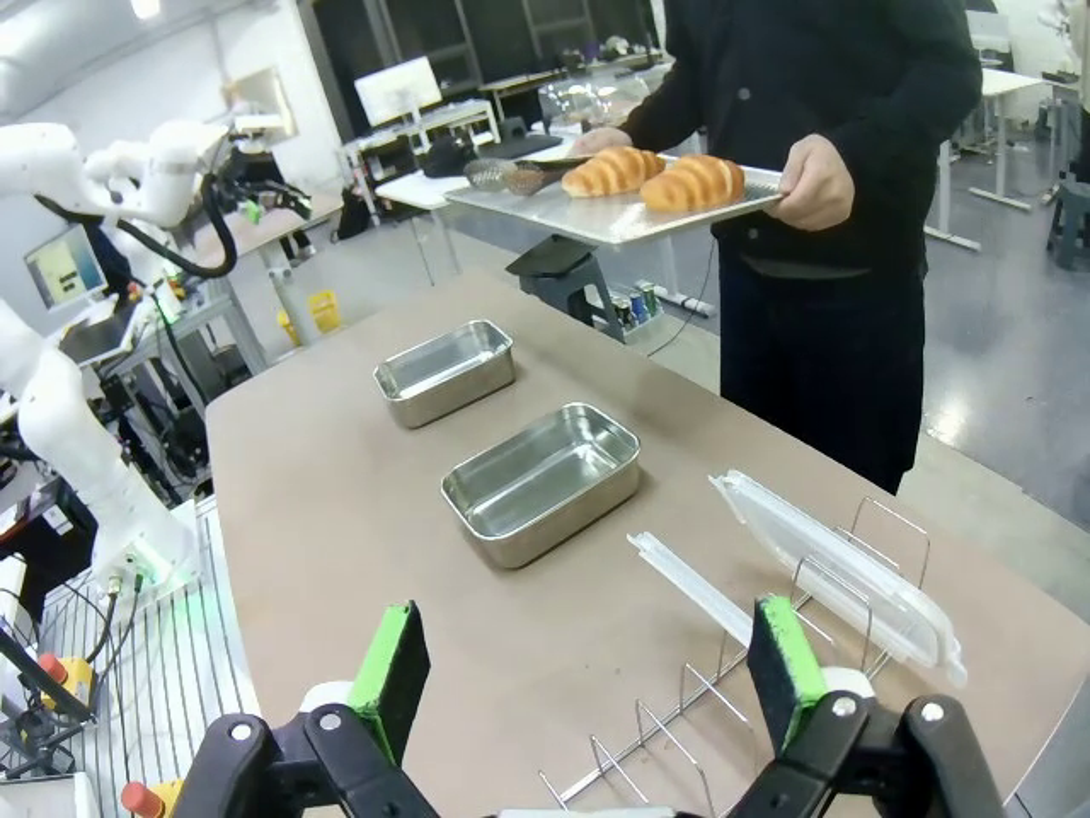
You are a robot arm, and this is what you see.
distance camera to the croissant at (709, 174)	52.5 centimeters
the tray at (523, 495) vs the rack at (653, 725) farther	the tray
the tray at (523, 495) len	19.0 centimeters
